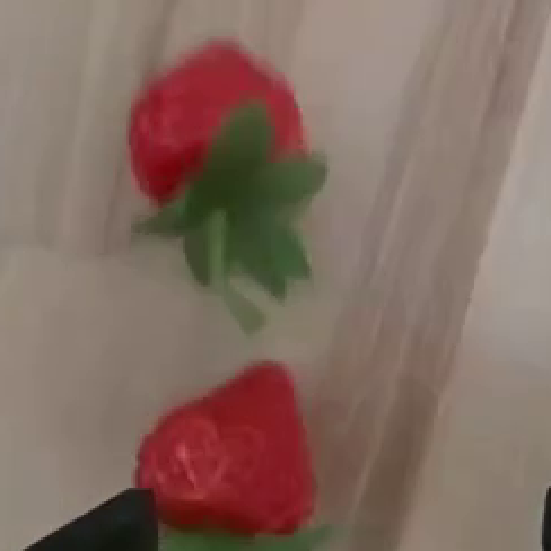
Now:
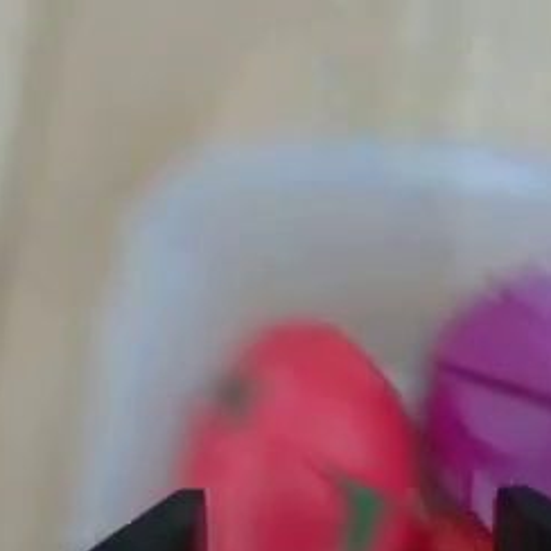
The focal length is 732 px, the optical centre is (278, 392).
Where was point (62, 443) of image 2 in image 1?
out of view
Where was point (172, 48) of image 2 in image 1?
out of view
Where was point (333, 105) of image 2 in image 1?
out of view
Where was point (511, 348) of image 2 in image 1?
out of view
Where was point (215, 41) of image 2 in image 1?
out of view
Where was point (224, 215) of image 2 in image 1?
out of view
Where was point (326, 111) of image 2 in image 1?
out of view
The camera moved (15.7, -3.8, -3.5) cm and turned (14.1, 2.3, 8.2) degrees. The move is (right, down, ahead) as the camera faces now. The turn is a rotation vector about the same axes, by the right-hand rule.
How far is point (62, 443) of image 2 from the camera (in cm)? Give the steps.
Match in image 1: out of view, so can't triangulate
Depth by eye ≈ 18.1 cm
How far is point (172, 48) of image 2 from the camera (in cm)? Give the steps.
Match in image 1: out of view, so can't triangulate
Depth by eye ≈ 19.9 cm
